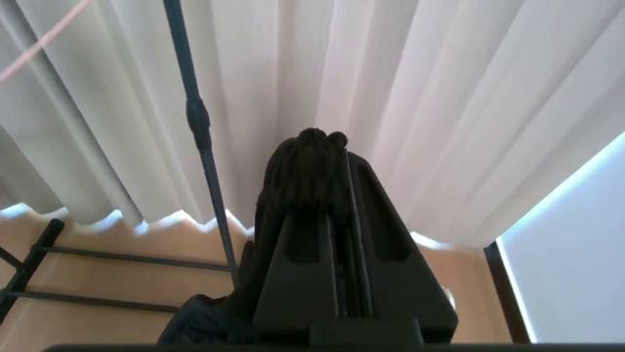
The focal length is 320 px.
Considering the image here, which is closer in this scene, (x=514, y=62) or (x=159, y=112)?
(x=514, y=62)

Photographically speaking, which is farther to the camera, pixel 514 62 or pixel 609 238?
pixel 609 238

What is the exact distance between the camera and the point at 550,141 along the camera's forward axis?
0.843 meters

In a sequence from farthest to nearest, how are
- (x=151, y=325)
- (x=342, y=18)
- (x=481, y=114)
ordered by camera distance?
1. (x=151, y=325)
2. (x=481, y=114)
3. (x=342, y=18)

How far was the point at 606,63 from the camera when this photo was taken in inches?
26.07

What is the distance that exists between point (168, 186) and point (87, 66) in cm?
49.5

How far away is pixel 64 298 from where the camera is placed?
1.074 metres

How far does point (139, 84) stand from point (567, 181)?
1.248 m

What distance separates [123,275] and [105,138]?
0.536 metres

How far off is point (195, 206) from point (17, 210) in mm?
782

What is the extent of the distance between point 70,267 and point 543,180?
1.633 meters

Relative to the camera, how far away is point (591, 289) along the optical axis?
33.70 inches

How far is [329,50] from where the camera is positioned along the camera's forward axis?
2.241 ft

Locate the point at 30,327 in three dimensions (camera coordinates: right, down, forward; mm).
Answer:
(-895, 484, 1017)

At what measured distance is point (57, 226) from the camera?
1.230 m

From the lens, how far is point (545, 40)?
2.063 feet

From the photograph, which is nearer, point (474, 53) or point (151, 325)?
point (474, 53)

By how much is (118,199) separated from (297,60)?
829mm

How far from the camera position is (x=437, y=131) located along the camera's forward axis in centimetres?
83.4

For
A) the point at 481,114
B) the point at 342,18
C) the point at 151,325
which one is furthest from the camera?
the point at 151,325

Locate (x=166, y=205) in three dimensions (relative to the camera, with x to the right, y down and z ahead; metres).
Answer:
(-0.545, 0.111, 1.217)

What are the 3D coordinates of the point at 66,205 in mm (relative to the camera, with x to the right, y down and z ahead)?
(-872, 105, 1138)

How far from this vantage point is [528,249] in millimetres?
1105
